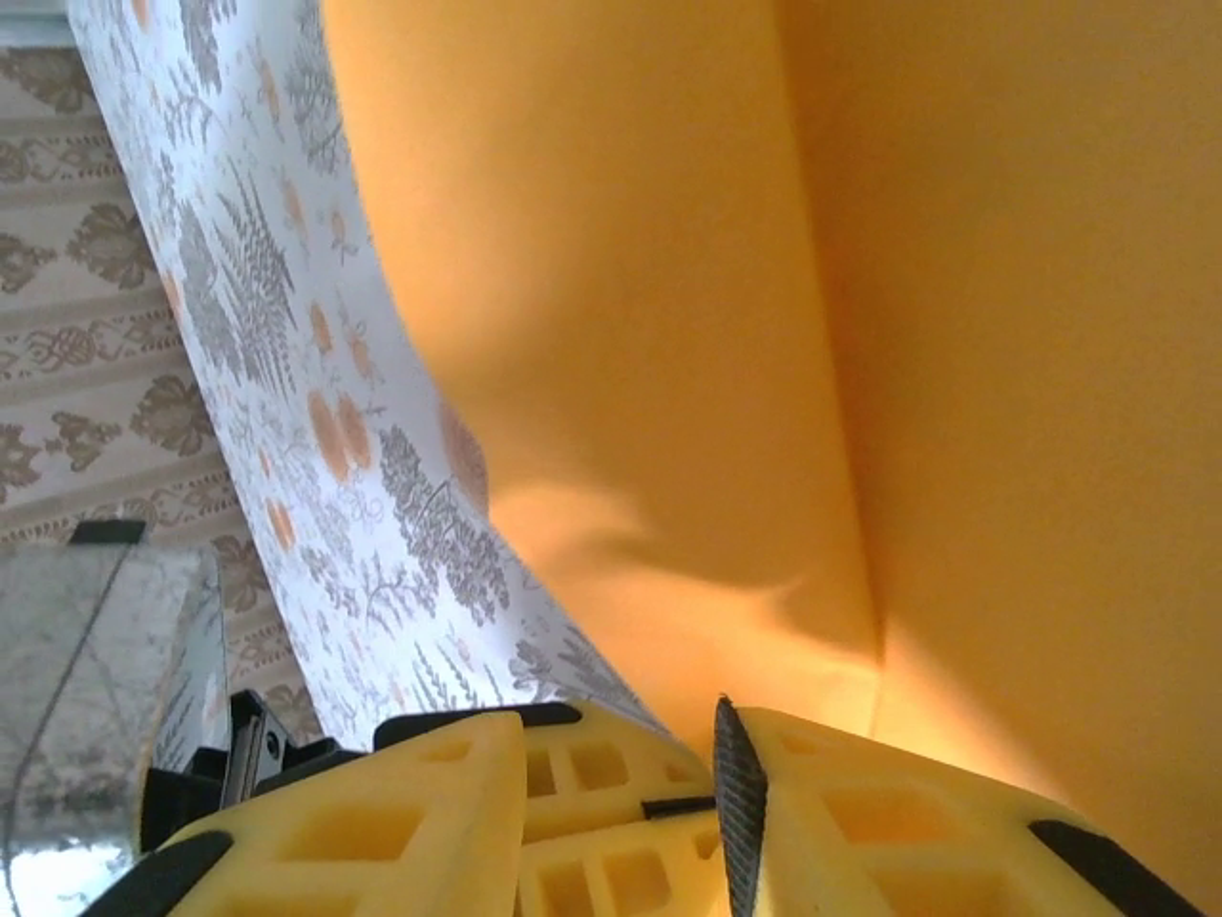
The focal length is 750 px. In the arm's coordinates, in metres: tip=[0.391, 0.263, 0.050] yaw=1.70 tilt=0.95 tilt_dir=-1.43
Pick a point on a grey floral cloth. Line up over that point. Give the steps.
Grey floral cloth: pixel (409, 606)
Going straight down, the gripper lands at: (754, 667)
Gap right in the picture ≈ -0.186 m
Gap up in the picture ≈ -0.105 m (as if seen from straight overhead; perspective puts the point's pixel above the landing spot)
Picture right, in the arm's axes = (cos(yaw), sin(yaw)) = (cos(1.70), sin(1.70)) = (-0.129, 0.992)
Picture up, in the arm's axes = (-sin(yaw), cos(yaw)) = (-0.992, -0.129)
Move = gap right × picture right + gap up × picture up = -0.186 × (-0.129, 0.992) + (-0.105) × (-0.992, -0.129) = (0.128, -0.171) m
Goal = tip + move = (0.391, 0.263) + (0.128, -0.171) = (0.519, 0.092) m
Length of the move = √(0.128² + (-0.171)²) = 0.214 m
Lined up before the move (within 0.02 m)? 0.214 ≥ 0.02, so no
